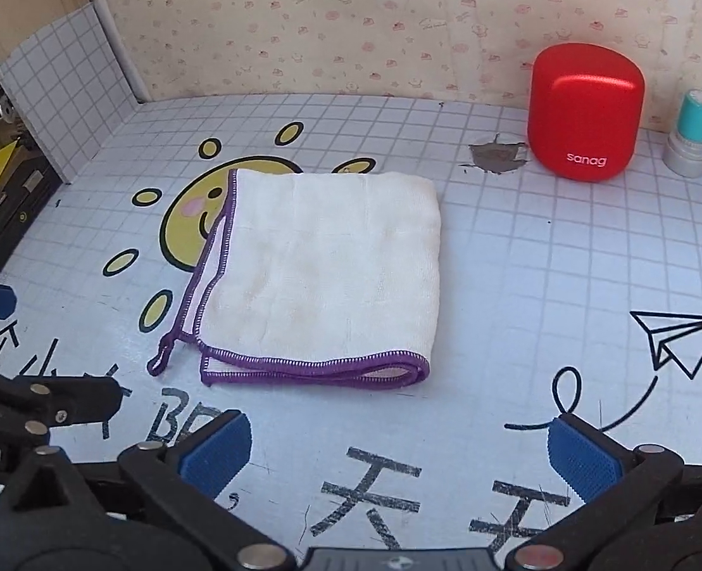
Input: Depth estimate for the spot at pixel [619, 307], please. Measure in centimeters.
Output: Around 22.7 centimeters.
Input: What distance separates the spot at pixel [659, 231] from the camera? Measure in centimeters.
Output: That's 25.0 centimeters.
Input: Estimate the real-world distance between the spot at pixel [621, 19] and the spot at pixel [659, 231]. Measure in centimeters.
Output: It's about 15.1 centimeters.
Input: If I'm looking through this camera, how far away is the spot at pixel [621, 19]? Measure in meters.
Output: I'd say 0.245 meters.
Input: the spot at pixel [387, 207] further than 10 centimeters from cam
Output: Yes
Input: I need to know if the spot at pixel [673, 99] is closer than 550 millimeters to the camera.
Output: Yes
